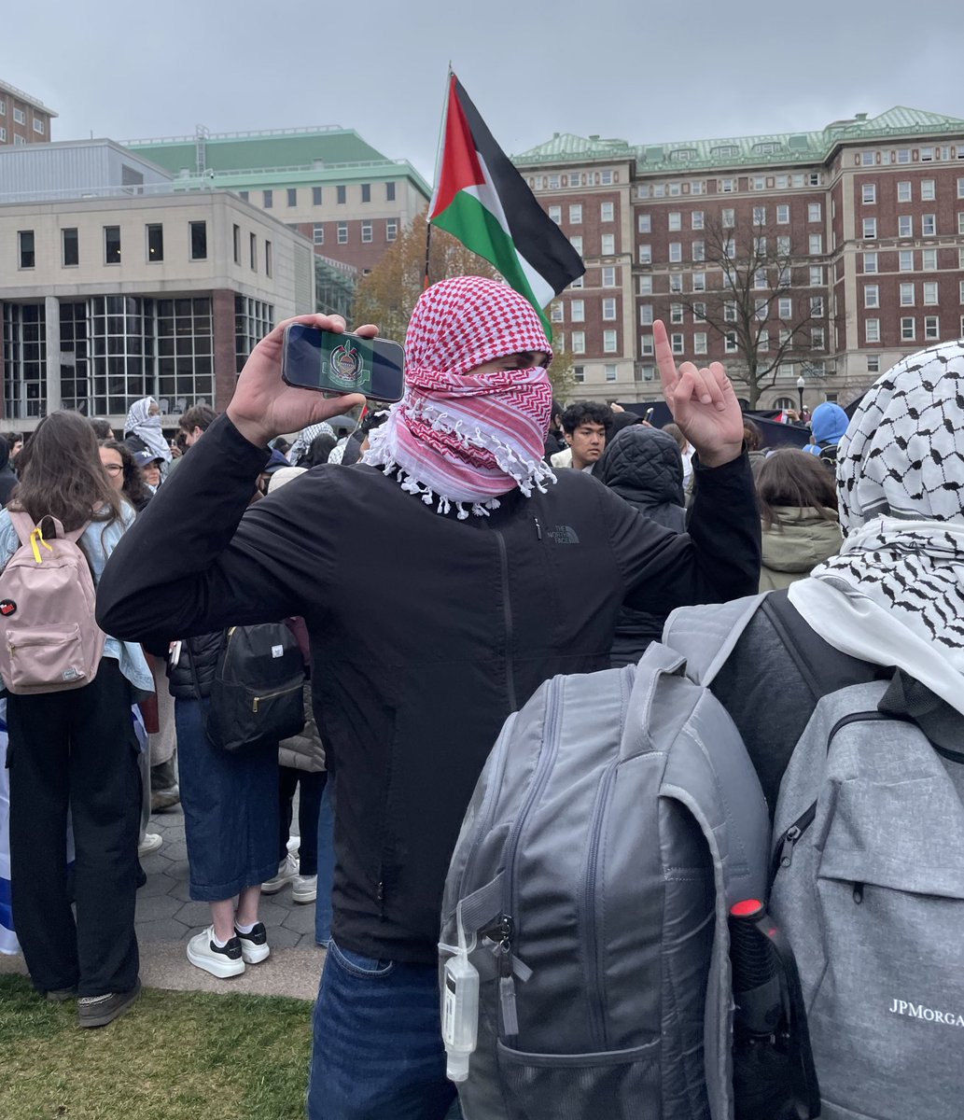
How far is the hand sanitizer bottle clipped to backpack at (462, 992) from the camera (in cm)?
135.9
